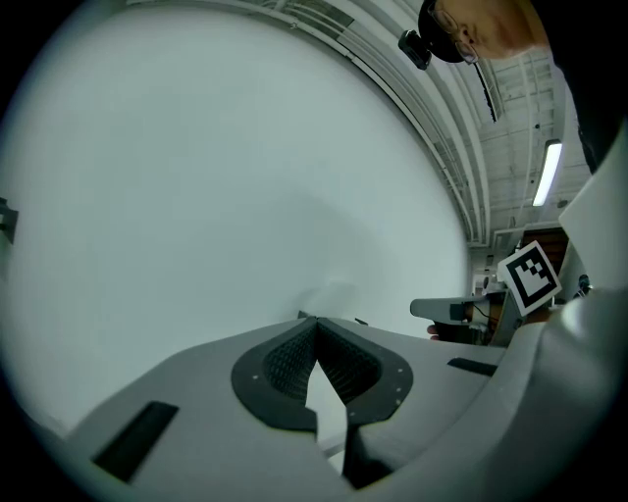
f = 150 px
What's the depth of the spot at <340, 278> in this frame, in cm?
42.0
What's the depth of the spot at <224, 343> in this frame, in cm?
6.7
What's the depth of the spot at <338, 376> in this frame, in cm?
8.1
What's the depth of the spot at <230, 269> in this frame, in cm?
27.8
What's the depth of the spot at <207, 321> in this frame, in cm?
24.6
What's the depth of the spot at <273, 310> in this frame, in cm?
32.0
